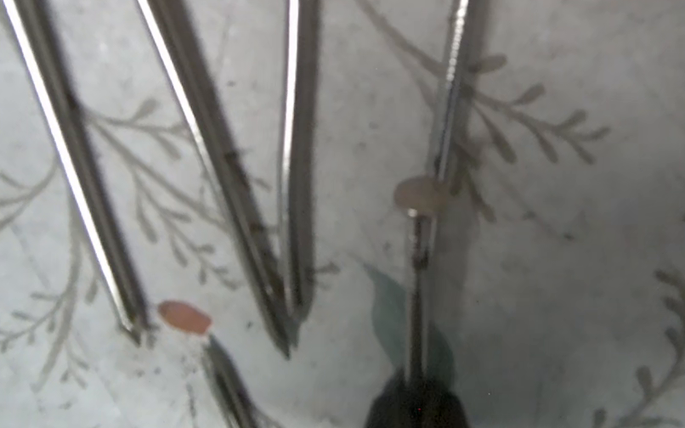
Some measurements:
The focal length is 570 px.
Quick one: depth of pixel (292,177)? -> 8.2 cm.
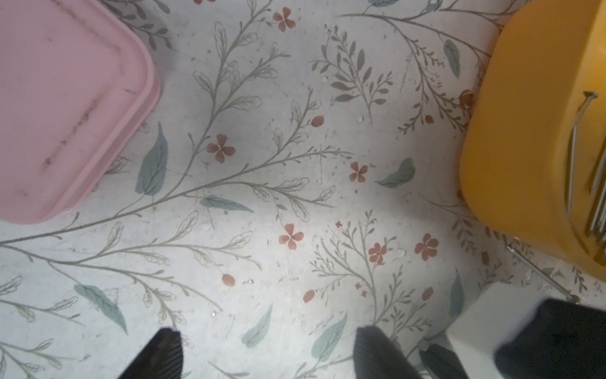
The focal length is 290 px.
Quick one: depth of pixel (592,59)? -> 14.2 cm.
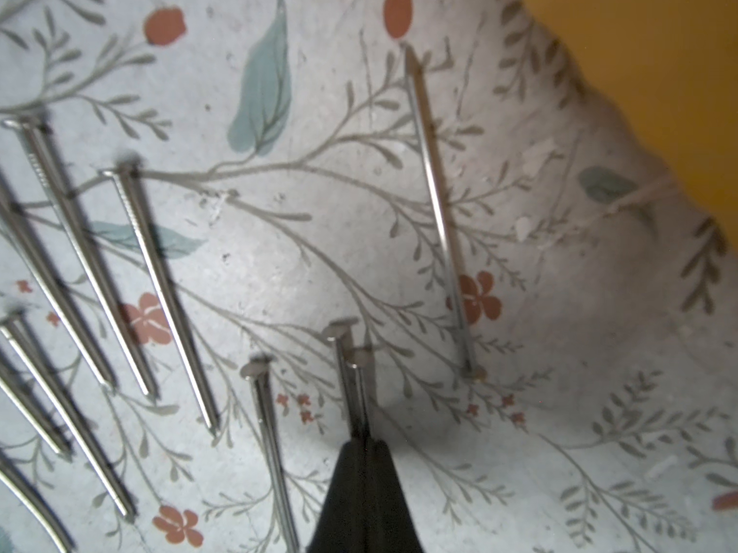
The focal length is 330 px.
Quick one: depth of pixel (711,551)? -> 10.7 cm.
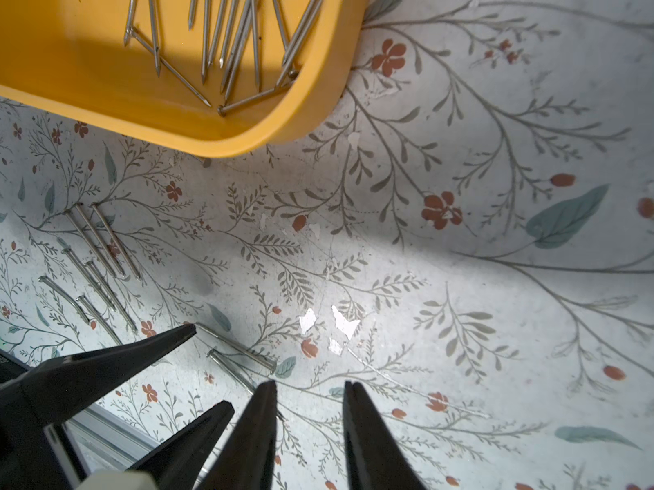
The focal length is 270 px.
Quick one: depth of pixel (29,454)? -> 10.8 cm.
